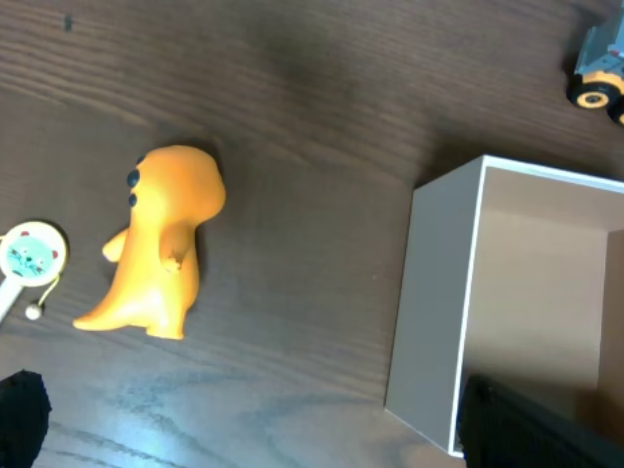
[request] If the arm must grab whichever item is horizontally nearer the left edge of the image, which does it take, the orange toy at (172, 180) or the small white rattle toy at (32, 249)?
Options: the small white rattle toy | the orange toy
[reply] the small white rattle toy
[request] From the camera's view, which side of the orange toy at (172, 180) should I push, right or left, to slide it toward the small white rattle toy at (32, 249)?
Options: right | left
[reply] right
